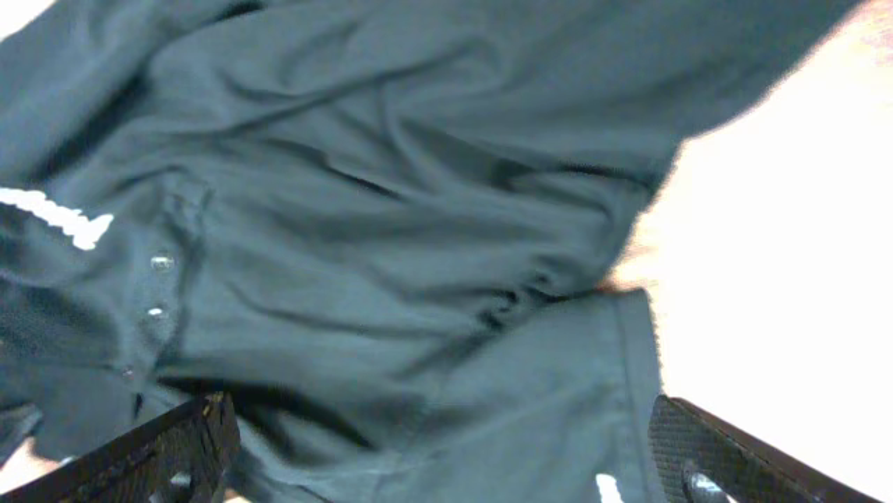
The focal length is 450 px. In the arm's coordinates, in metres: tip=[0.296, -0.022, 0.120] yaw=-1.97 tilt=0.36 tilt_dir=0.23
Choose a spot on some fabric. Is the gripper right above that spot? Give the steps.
Fabric: pixel (329, 183)
Going straight down, the gripper lands at: (502, 285)
Error right in the picture ≈ -0.089 m
Error up in the picture ≈ 0.049 m
Picture right, in the arm's axes = (cos(yaw), sin(yaw)) = (cos(-1.97), sin(-1.97)) = (-0.389, -0.921)
Picture up, in the arm's axes = (-sin(yaw), cos(yaw)) = (0.921, -0.389)
Move = error right × picture right + error up × picture up = -0.089 × (-0.389, -0.921) + 0.049 × (0.921, -0.389) = (0.080, 0.063) m
Target = tip + move = (0.296, -0.022) + (0.080, 0.063) = (0.376, 0.041) m
Length of the move = √(0.080² + 0.063²) = 0.102 m
Lined up (within 0.02 m)? 0.102 ≥ 0.02, so no
